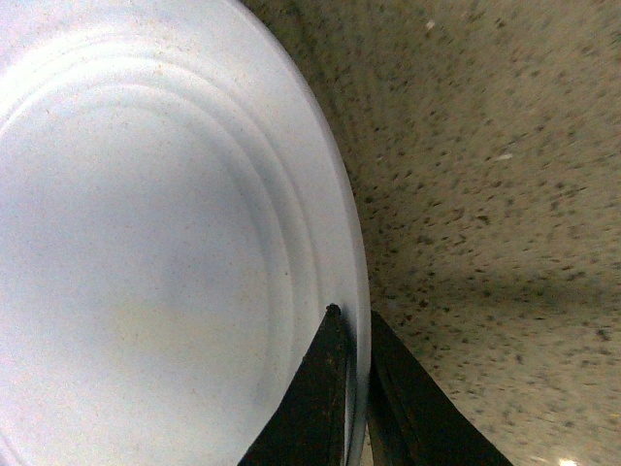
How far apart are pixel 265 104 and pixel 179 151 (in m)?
0.037

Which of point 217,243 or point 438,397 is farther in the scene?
point 217,243

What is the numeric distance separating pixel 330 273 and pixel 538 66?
0.315ft

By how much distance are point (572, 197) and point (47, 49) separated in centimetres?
19.0

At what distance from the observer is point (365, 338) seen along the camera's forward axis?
85 millimetres

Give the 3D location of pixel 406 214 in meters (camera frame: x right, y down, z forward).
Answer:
(0.032, -0.008, 0.129)

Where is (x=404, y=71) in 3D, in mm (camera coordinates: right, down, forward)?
(32, -58, 133)

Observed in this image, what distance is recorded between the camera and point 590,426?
115 millimetres

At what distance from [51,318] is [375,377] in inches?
5.18

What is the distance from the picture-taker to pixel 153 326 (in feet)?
0.430

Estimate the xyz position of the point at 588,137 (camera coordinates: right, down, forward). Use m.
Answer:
(0.087, -0.031, 0.119)

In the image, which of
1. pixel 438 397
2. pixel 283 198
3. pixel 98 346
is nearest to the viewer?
pixel 438 397

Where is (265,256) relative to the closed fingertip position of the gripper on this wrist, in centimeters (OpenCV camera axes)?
(-2.2, -1.7, 2.0)

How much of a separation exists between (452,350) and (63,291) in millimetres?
141

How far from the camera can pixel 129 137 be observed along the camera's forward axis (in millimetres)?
136

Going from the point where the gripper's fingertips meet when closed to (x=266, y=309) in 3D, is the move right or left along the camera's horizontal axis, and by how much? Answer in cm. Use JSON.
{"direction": "left", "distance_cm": 2.2}

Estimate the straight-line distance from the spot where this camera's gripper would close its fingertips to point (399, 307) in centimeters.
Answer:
3.4

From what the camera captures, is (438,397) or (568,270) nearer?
(438,397)

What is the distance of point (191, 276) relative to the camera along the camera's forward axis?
0.415 ft

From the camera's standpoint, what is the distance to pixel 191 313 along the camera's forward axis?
0.126 metres

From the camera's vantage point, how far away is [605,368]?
0.114 meters

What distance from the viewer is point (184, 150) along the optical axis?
0.423 ft

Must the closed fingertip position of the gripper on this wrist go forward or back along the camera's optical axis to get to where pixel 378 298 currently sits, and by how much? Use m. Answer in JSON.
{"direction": "forward", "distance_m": 0.027}

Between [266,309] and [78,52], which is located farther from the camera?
[78,52]

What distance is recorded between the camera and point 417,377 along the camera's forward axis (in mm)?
74

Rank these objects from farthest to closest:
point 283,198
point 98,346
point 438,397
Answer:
point 98,346 → point 283,198 → point 438,397
